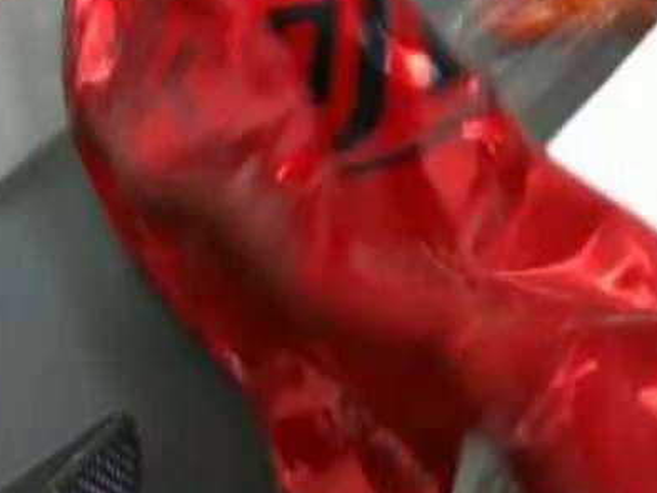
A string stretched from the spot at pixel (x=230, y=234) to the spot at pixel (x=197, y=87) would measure 1.5 cm.
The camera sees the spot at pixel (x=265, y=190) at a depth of 9.8 cm.
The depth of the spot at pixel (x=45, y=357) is 13.4 cm.
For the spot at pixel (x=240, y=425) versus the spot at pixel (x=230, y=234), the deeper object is the spot at pixel (x=240, y=425).
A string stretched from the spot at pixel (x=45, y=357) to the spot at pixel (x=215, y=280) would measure 4.3 cm.
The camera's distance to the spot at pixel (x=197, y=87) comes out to 10.6 cm.
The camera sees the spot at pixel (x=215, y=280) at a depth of 10.6 cm.
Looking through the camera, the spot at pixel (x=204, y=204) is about 10.3 cm away.
